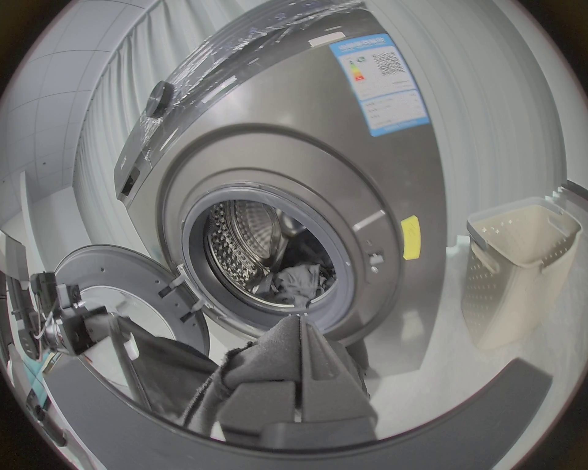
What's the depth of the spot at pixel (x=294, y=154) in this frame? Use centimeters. about 16.3 centimetres
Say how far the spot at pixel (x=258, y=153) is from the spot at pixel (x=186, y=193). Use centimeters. about 14.7 centimetres
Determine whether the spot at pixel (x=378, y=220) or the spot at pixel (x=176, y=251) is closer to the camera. the spot at pixel (x=378, y=220)
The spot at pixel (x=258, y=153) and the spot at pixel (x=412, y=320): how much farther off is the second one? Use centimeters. about 4.3 centimetres
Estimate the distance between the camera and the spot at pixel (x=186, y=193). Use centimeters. about 22.5 centimetres
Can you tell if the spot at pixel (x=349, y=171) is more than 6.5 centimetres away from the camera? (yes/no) yes
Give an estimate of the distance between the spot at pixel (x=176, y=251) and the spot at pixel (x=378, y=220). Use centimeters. about 38.3 centimetres
